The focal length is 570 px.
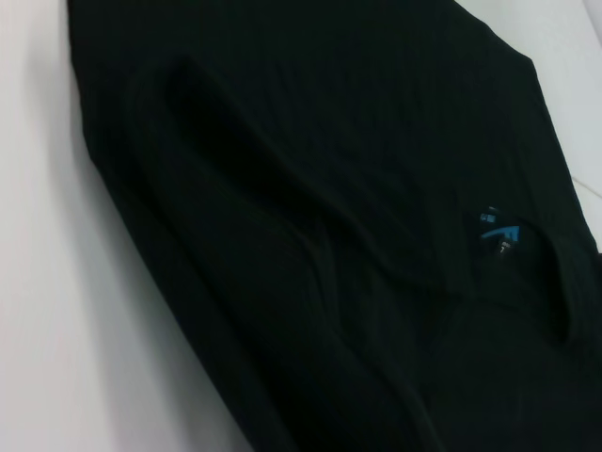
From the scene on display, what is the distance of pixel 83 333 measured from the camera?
183mm

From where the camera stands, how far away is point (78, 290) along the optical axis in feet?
0.61

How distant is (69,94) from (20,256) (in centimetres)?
6.8

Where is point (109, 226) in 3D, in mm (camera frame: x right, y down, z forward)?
(-66, -1, 204)

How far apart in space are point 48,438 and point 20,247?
0.06m

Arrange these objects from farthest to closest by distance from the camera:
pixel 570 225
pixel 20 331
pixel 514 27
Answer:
pixel 514 27 → pixel 570 225 → pixel 20 331

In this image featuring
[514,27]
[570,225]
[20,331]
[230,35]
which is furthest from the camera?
[514,27]

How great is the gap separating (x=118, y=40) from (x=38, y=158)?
7.0 centimetres

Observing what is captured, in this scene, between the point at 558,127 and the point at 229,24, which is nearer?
the point at 229,24

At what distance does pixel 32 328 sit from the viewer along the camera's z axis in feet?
0.57

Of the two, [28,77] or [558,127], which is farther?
[558,127]

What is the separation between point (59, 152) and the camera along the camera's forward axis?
7.91 inches

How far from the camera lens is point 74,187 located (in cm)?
20.0

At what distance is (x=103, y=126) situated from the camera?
8.50 inches

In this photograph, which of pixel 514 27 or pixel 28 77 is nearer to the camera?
pixel 28 77

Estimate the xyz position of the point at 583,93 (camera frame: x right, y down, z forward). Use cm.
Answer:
(36.9, -17.3, 73.9)

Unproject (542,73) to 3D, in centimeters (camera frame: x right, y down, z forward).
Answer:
(27.5, -17.3, 64.4)

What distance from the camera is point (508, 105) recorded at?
0.50 m

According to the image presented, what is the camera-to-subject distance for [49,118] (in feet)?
0.67

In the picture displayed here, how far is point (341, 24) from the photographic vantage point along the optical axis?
37.5cm

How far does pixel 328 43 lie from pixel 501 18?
1.139 feet

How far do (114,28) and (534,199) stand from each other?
13.99 inches

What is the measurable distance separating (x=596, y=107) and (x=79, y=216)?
2.456 feet
